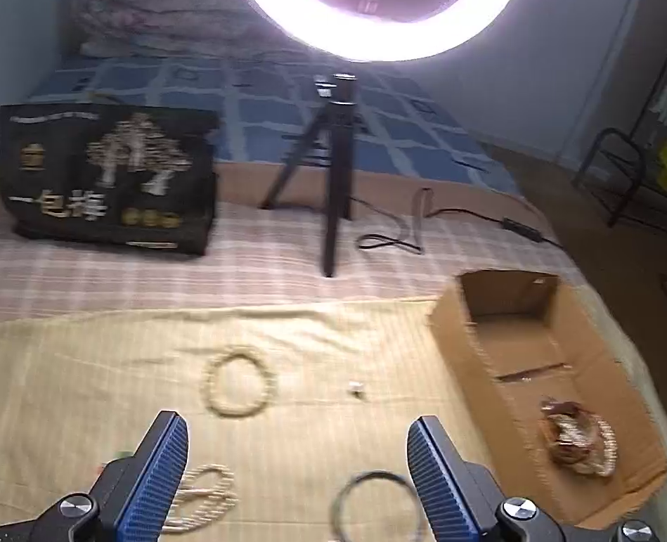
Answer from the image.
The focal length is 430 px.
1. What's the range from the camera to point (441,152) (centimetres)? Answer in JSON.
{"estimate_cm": 84.2}
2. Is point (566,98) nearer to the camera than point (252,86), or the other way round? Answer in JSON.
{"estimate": "point (252,86)"}
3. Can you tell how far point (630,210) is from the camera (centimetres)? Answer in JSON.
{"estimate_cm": 191.3}
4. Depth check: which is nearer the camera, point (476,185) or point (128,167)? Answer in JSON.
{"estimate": "point (128,167)"}
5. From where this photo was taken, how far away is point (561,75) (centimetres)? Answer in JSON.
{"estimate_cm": 175.8}
